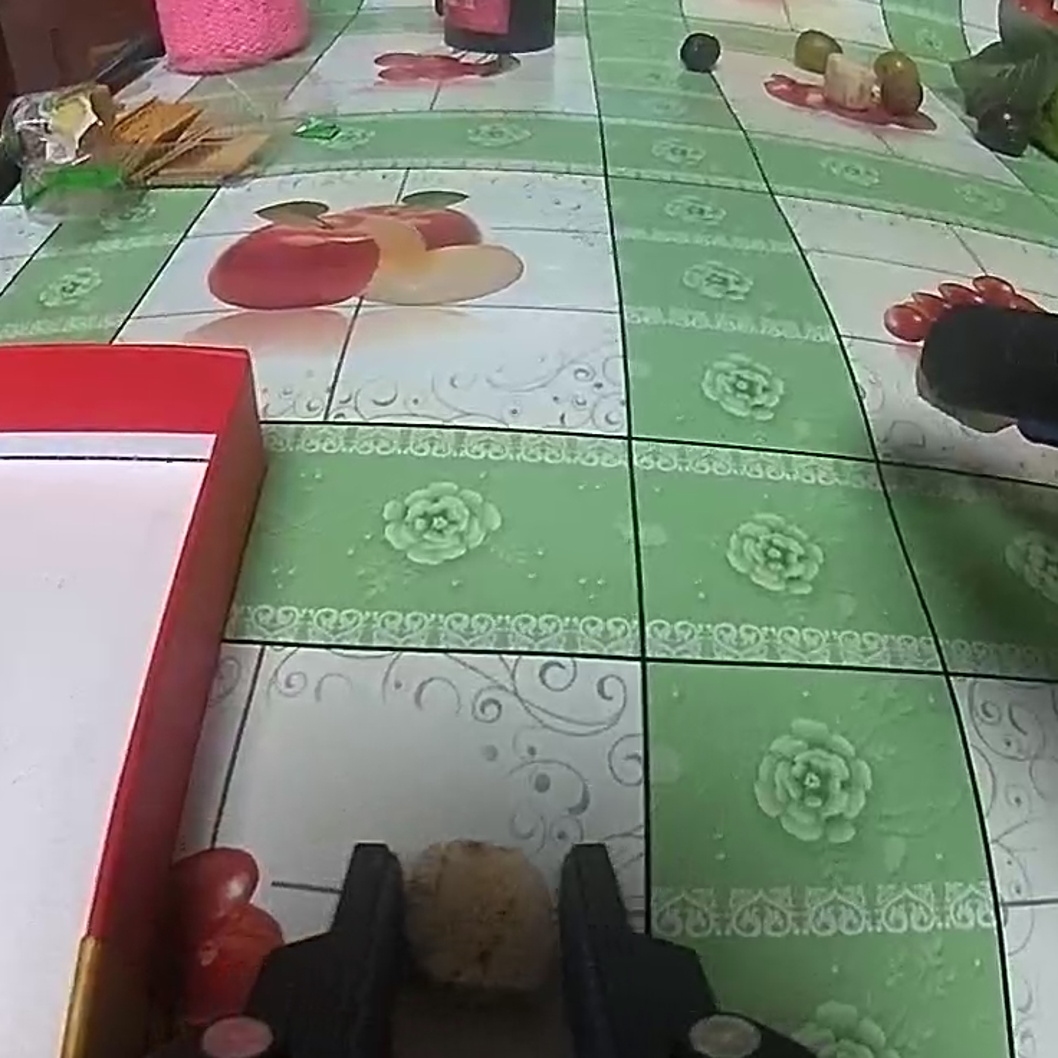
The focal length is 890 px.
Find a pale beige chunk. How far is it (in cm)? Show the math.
Position in the image: (483, 936)
Opposite edges: (477, 841), (486, 995)
Size in pixels = √((486 − 477)² + (995 − 841)²) = 154 px
Physical size ≈ 2.1 cm
Depth = focal length × physical size ÷ size in pixels = 890 × 2.1 ÷ 154 = 12.1 cm
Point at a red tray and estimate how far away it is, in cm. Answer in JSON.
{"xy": [173, 628], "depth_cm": 12.7}
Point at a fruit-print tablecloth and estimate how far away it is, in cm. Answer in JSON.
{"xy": [778, 548], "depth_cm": 16.8}
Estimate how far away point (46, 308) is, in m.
0.232
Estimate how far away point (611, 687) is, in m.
0.149
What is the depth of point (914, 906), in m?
0.123
